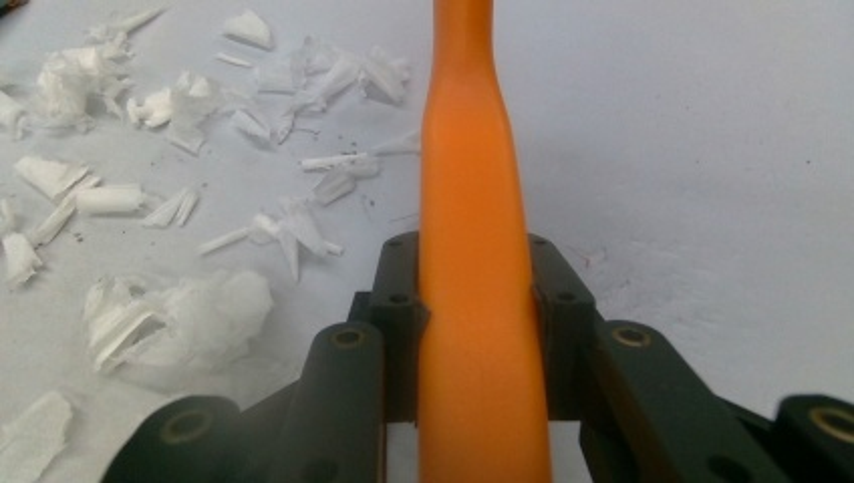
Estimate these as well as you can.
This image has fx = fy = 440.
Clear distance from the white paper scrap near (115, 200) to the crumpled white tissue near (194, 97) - 2.3 cm
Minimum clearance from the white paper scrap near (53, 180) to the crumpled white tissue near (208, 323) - 5.0 cm
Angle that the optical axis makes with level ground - 62 deg
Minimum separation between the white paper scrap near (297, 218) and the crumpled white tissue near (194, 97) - 4.7 cm
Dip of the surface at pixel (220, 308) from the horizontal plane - 16 deg
